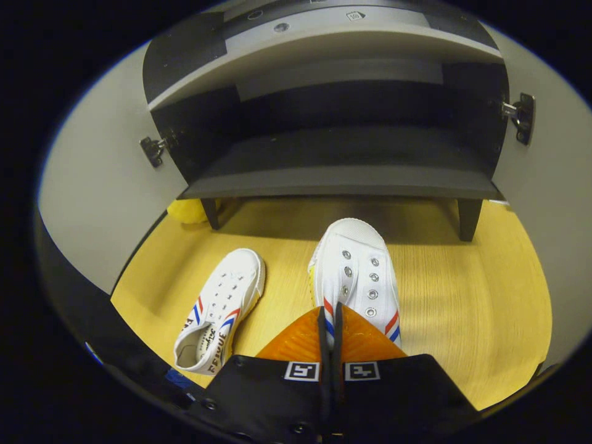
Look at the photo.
Input: What is the direct line distance between the point at column 469, row 348 and the yellow soft toy @ column 187, row 211 in inches? Return JSON.
Output: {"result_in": 21.3}
Input: How much is the distance from the wooden table @ column 478, row 309 to the point at column 451, row 121 in inches? Return JSON.
Output: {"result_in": 15.1}
Input: Given 35 inches, is the yellow soft toy @ column 187, row 211 nearer the camera than that? Return JSON.
Output: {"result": true}
